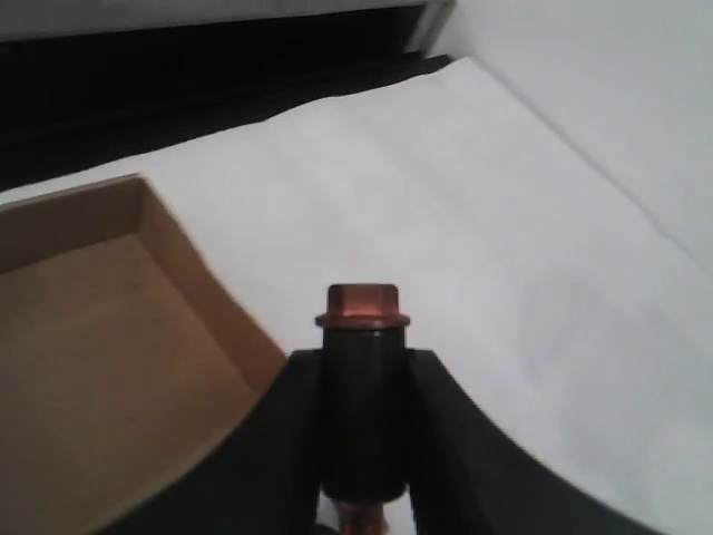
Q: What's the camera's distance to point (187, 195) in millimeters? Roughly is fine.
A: 359 millimetres.
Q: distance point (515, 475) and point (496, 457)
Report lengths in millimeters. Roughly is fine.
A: 5 millimetres.
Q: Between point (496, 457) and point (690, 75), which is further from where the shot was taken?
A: Point (690, 75).
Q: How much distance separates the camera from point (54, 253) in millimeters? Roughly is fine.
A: 289 millimetres.
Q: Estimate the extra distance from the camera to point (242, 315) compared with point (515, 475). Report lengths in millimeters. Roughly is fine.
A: 208 millimetres.
